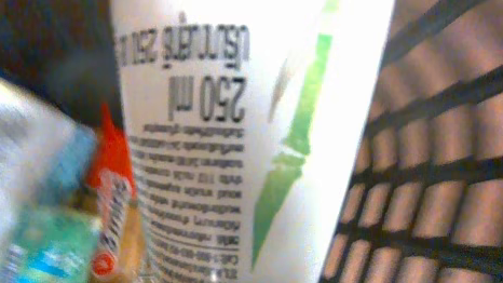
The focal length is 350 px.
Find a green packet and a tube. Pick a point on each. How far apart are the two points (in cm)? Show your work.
Green packet: at (44, 277), depth ≈ 22.3 cm
Tube: at (248, 55), depth ≈ 5.9 cm
Difference in the image plane ≈ 15.1 cm
Depth difference = 22.3 - 5.9 = 16.4 cm
Straight-line distance = sqrt(difference in the image plane^2 + depth difference^2) = sqrt(15.1^2 + 16.4^2) = 22.3 cm
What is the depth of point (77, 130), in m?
0.253
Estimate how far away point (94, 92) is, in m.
0.283
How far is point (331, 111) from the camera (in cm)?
6.2
